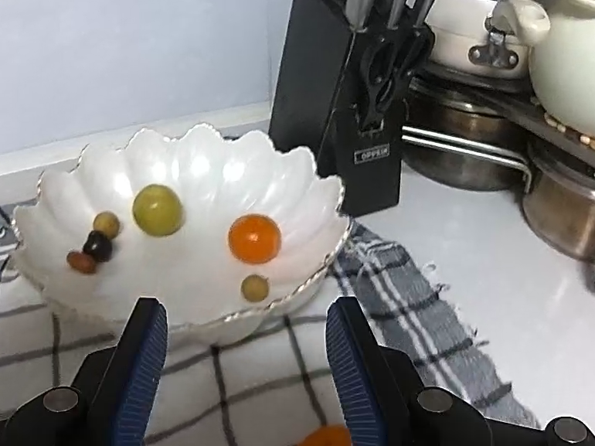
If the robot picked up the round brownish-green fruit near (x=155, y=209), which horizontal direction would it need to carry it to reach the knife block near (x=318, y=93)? right
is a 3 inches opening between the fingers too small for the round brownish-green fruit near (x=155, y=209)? no
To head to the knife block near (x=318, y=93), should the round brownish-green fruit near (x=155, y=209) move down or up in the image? up
